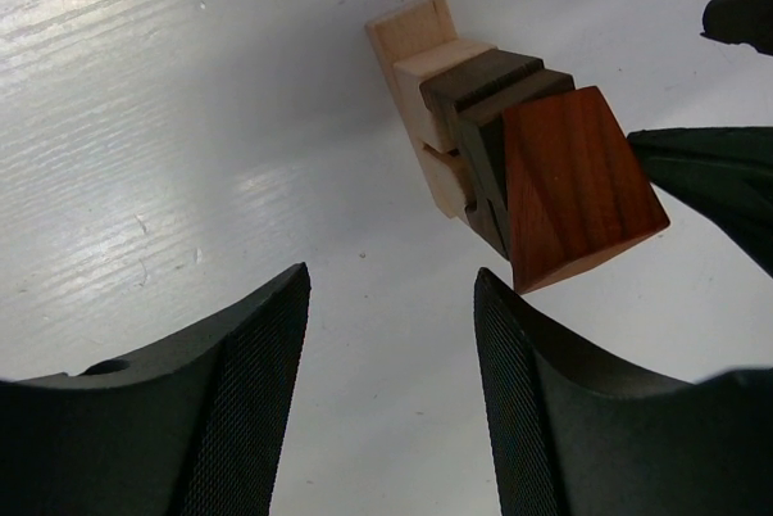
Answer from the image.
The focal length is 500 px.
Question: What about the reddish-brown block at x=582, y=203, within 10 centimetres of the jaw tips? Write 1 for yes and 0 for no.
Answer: 1

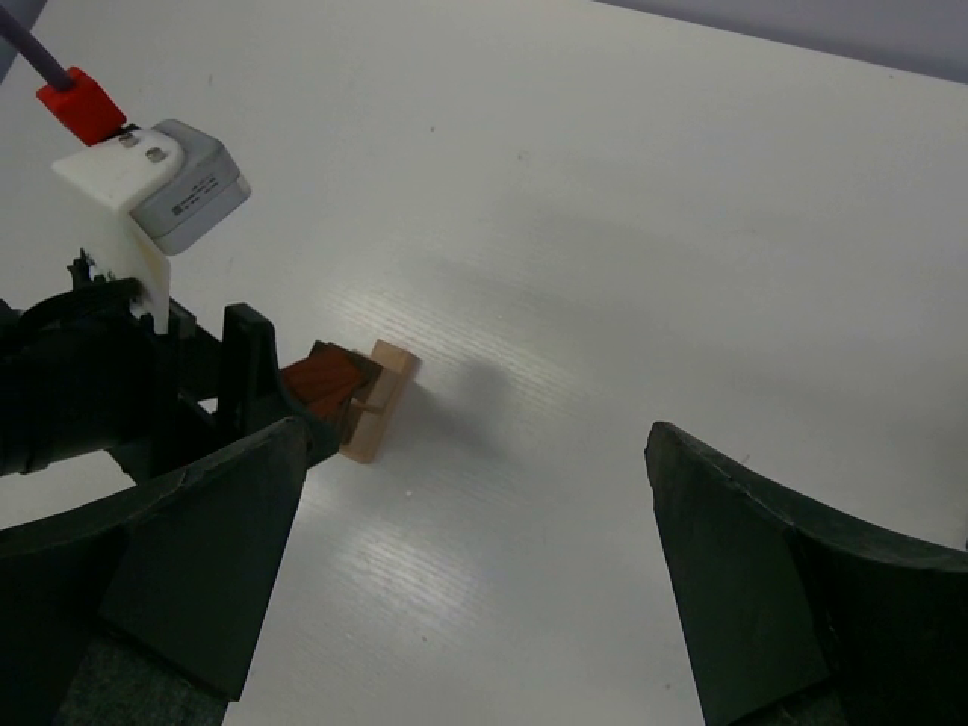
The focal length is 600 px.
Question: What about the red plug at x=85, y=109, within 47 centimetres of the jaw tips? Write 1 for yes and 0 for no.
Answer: 1

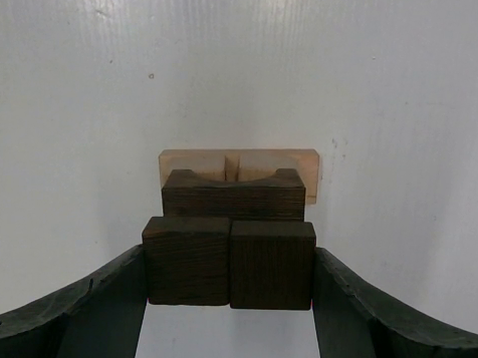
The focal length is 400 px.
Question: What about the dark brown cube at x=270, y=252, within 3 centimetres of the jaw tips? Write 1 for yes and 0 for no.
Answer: 1

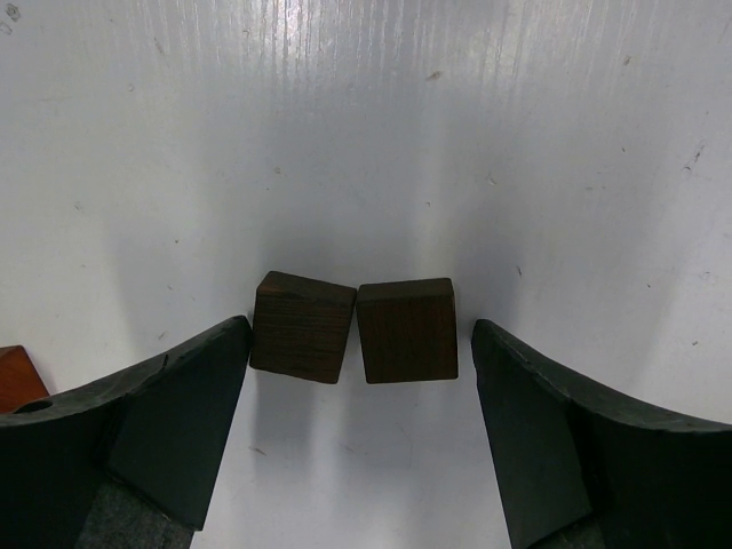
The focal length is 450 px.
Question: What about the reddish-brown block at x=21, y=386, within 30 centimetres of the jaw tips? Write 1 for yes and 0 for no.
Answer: 1

